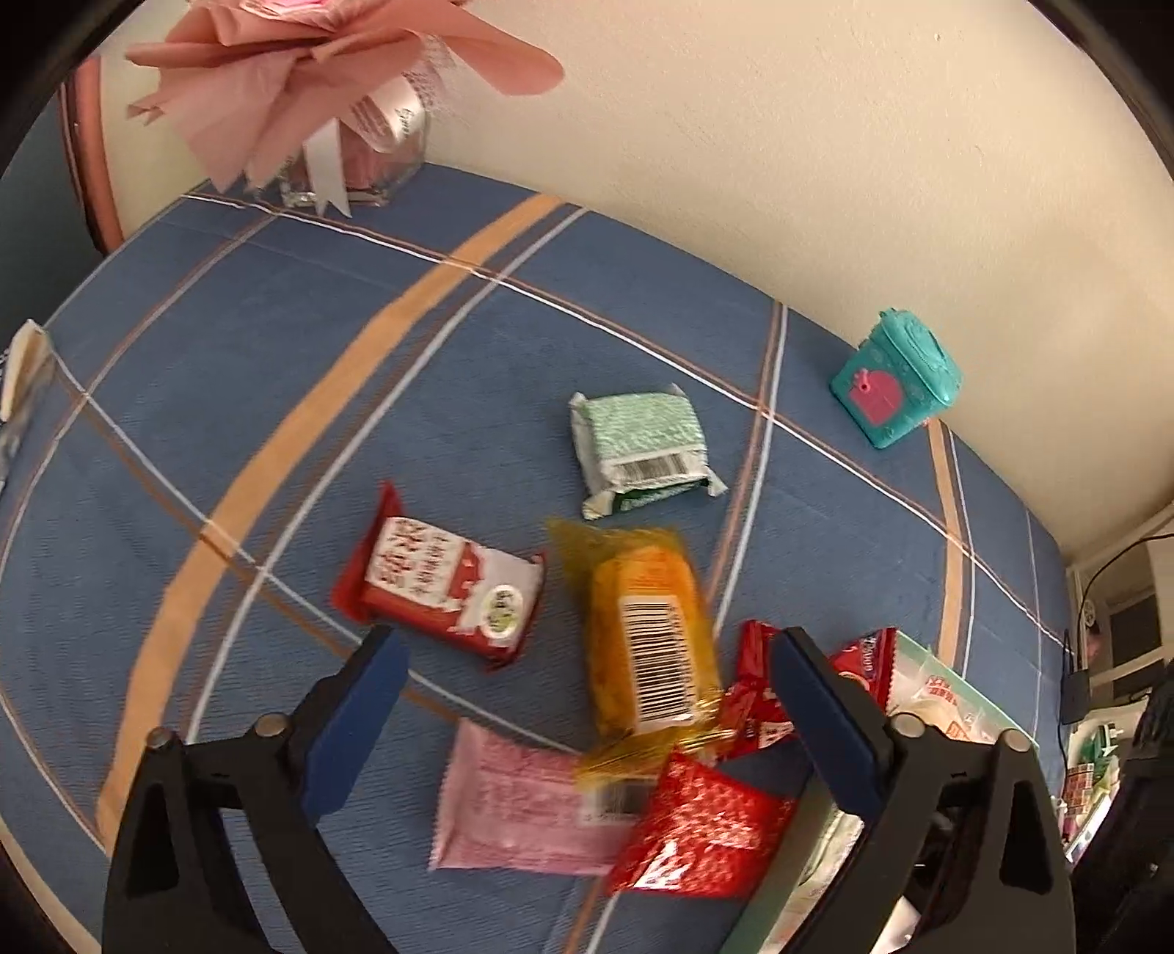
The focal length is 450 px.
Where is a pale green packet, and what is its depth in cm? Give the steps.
Location: (642, 448)
Opposite edges: (578, 457), (703, 434)
Size in the image = sqrt((703 - 578)^2 + (457 - 434)^2) = 127 px
Real size ≈ 6.4 cm
Depth = focal length * real size / size in the image = 450 * 6.4 / 127 = 22.7 cm
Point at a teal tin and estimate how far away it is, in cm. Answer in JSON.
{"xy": [902, 379], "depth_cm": 25.6}
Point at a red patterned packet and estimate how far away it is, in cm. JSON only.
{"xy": [417, 574], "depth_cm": 16.2}
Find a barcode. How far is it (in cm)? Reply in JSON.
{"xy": [654, 627], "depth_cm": 15.4}
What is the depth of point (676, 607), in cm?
16.2
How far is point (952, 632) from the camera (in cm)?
24.7
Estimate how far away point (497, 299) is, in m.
0.261
